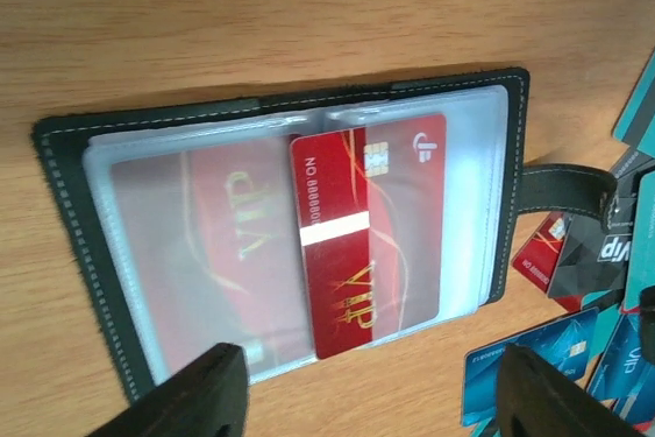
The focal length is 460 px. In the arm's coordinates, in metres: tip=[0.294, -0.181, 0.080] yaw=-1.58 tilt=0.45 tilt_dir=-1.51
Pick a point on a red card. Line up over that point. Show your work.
Red card: pixel (368, 182)
Going straight down, the gripper lands at: (288, 240)
Offset right in the picture ≈ 0.027 m
Offset up in the picture ≈ 0.017 m
Picture right, in the arm's axes = (cos(yaw), sin(yaw)) = (cos(-1.58), sin(-1.58)) = (-0.009, -1.000)
Picture up, in the arm's axes = (-sin(yaw), cos(yaw)) = (1.000, -0.009)
Move = offset right · picture right + offset up · picture up = 0.027 · (-0.009, -1.000) + 0.017 · (1.000, -0.009) = (0.017, -0.027) m
Goal = tip + move = (0.294, -0.181) + (0.017, -0.027) = (0.311, -0.208) m
Distance to move = √(0.017² + (-0.027)²) = 0.032 m
Lined up to begin with (within 0.02 m)? 0.032 ≥ 0.02, so no
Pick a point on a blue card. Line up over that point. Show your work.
Blue card: pixel (562, 339)
Going straight down, the gripper lands at: (288, 240)
Offset right in the picture ≈ 0.147 m
Offset up in the picture ≈ -0.097 m
Picture right, in the arm's axes = (cos(yaw), sin(yaw)) = (cos(-1.58), sin(-1.58)) = (-0.009, -1.000)
Picture up, in the arm's axes = (-sin(yaw), cos(yaw)) = (1.000, -0.009)
Move = offset right · picture right + offset up · picture up = 0.147 · (-0.009, -1.000) + (-0.097) · (1.000, -0.009) = (-0.098, -0.146) m
Goal = tip + move = (0.294, -0.181) + (-0.098, -0.146) = (0.196, -0.327) m
Distance to move = √((-0.098)² + (-0.146)²) = 0.176 m
Lined up to begin with (within 0.02 m)? 0.176 ≥ 0.02, so no
